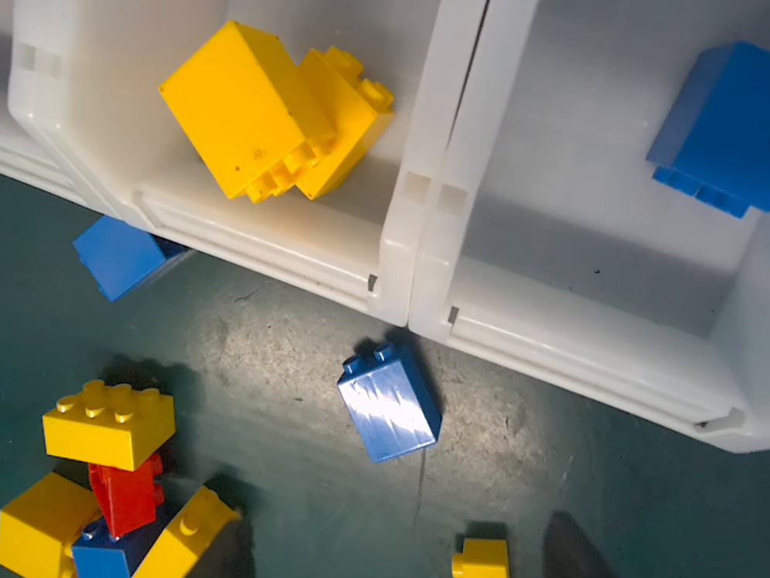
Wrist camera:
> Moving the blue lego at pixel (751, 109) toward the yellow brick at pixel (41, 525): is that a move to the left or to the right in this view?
left
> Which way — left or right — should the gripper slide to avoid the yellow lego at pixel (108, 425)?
right
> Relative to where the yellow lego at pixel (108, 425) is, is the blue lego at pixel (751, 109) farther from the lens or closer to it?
closer
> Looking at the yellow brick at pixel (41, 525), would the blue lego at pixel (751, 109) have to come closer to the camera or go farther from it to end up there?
farther
